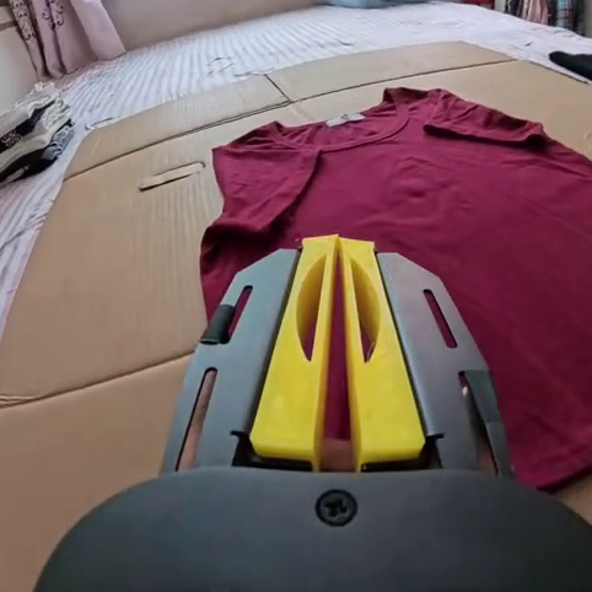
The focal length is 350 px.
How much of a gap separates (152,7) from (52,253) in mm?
3232

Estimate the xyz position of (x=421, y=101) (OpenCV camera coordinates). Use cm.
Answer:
(35.0, -53.7, 82.0)

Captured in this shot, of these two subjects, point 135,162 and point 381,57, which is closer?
point 135,162

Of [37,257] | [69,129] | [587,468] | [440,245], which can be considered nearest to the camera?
[587,468]

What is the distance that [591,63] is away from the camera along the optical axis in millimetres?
928

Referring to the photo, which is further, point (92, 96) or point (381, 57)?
point (92, 96)

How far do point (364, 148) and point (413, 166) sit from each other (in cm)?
13.4

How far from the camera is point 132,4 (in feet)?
7.58

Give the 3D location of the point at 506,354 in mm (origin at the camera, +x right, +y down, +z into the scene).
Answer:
(241, 75, 354)

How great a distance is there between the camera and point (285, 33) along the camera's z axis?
1.91 m

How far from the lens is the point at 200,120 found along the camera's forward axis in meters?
1.00

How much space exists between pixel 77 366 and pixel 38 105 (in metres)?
1.25

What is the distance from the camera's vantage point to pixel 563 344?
1.128ft

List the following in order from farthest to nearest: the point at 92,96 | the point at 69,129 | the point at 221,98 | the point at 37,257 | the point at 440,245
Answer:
the point at 92,96 > the point at 69,129 > the point at 221,98 > the point at 37,257 > the point at 440,245

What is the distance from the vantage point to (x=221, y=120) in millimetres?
960

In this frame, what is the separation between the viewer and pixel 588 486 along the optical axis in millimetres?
249

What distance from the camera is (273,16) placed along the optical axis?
2544 millimetres

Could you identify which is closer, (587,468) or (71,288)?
(587,468)

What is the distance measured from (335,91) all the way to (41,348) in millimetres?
1058

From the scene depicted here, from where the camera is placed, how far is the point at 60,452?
382 millimetres

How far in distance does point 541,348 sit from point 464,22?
2.49 meters

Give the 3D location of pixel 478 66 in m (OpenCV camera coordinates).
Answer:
(0.693, -0.856, 1.004)

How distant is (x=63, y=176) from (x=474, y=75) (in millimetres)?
1494
